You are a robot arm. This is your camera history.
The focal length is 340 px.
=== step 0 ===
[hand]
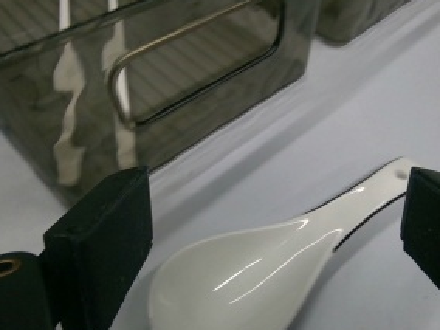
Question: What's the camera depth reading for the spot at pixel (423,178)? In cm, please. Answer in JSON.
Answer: {"result_cm": 8}

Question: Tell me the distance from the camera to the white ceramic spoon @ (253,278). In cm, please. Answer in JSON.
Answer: {"result_cm": 11}

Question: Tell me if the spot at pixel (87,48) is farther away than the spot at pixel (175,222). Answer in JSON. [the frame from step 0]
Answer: {"result": false}

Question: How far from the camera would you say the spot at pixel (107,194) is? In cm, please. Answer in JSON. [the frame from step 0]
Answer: {"result_cm": 8}

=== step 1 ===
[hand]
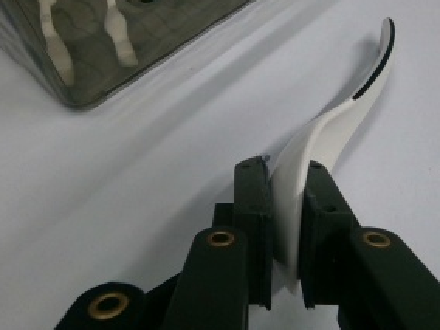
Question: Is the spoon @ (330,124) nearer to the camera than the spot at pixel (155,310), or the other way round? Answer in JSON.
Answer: {"result": "spot at pixel (155,310)"}

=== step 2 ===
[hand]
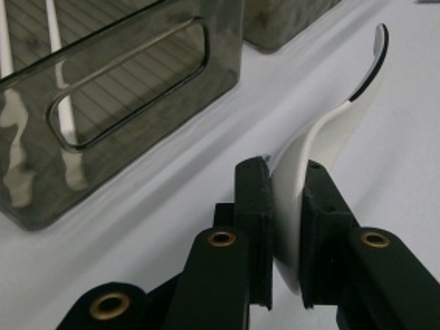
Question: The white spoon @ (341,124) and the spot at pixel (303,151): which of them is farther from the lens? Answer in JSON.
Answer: {"result": "white spoon @ (341,124)"}

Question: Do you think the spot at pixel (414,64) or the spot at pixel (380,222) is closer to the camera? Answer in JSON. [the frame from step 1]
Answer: {"result": "spot at pixel (380,222)"}

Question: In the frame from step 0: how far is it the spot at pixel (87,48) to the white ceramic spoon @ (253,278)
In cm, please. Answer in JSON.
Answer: {"result_cm": 9}

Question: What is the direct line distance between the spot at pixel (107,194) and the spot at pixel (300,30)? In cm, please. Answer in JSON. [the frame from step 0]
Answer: {"result_cm": 13}

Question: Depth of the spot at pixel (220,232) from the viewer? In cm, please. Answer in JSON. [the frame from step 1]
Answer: {"result_cm": 7}

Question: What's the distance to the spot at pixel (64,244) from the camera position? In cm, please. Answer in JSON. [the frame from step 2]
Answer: {"result_cm": 16}

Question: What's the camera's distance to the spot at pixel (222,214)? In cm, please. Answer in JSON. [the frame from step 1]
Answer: {"result_cm": 9}

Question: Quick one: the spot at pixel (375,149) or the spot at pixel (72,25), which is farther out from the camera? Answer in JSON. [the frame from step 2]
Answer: {"result": "spot at pixel (72,25)"}

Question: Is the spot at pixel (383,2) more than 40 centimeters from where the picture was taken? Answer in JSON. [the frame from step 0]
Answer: {"result": false}

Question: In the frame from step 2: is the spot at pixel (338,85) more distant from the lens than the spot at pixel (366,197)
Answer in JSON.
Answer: {"result": true}

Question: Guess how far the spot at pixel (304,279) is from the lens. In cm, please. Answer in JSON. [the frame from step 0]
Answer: {"result_cm": 12}

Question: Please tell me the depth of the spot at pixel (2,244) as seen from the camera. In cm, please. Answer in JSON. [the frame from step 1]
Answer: {"result_cm": 12}

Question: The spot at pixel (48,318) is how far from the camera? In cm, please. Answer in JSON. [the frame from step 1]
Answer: {"result_cm": 11}

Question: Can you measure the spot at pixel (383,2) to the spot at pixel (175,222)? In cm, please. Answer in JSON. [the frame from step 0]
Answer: {"result_cm": 20}

